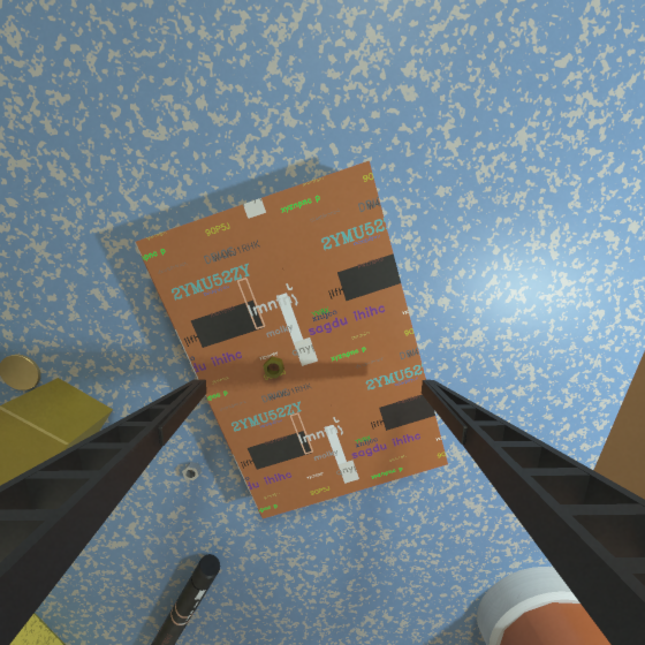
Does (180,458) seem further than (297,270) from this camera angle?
Yes

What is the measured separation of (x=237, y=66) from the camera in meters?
0.144

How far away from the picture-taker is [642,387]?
40.86 inches

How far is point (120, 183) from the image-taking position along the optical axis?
155mm

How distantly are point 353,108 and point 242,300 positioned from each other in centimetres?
11.4

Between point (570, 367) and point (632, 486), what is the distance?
1546 mm

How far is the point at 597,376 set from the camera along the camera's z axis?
0.617 ft

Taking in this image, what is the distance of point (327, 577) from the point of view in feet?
0.723

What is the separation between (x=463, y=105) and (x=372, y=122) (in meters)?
0.048

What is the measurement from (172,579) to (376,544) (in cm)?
15.4

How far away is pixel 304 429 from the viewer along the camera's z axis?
167 millimetres

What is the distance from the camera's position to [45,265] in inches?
6.42

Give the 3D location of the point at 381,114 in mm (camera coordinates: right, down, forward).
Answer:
(31, -108, 151)

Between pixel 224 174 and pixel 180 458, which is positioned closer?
pixel 224 174

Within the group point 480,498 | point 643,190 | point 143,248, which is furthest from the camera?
point 480,498

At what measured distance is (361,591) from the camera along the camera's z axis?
224mm

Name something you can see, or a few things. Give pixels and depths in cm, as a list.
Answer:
- coin (20, 372): 17.5 cm
- book (324, 329): 15.4 cm
- box (45, 425): 15.0 cm
- nut (271, 372): 15.5 cm
- marker (188, 600): 20.2 cm

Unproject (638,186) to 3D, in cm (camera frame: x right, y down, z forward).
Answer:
(17.7, -7.6, 16.2)
